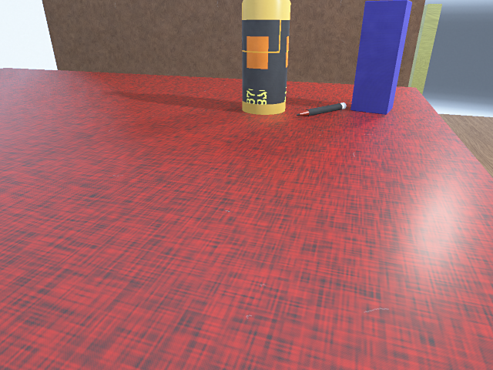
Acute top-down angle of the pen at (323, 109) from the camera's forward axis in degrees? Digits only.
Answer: 53
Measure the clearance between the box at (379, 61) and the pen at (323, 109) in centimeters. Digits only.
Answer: 0.8
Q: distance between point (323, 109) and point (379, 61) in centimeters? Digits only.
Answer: 10.0
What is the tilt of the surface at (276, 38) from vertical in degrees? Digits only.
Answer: 0
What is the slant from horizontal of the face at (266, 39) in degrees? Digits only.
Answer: 90
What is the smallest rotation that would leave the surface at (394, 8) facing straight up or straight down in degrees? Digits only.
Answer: 90
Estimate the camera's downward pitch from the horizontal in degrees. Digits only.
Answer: 25
